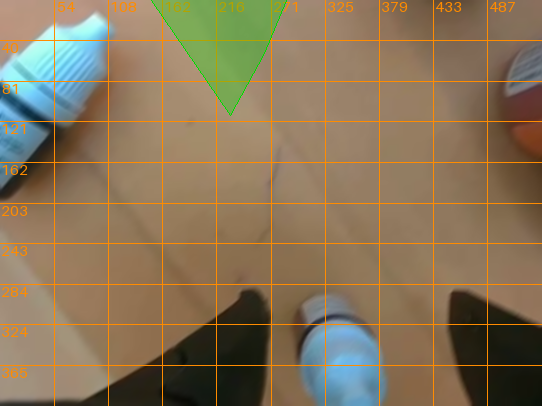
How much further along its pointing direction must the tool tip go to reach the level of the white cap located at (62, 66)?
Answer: 0.8 cm
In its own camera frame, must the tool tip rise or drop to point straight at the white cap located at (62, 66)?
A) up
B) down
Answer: A
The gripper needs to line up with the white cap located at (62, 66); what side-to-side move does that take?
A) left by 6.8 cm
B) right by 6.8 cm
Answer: A
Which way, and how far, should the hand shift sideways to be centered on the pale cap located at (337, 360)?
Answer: left by 0.7 cm
